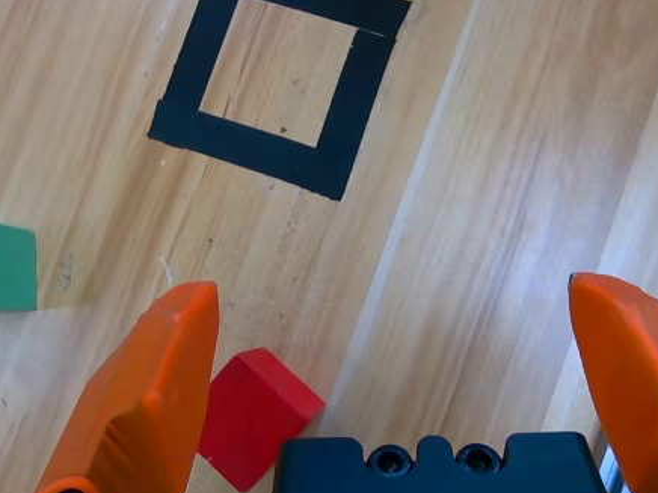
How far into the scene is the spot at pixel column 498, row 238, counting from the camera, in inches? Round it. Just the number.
10
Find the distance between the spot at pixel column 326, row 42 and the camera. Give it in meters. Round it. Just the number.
0.29
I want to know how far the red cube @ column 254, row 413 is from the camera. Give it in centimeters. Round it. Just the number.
23
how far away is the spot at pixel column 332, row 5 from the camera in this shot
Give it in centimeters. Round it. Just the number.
29
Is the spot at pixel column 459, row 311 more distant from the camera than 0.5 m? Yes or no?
no
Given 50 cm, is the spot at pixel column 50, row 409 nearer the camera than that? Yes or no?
yes
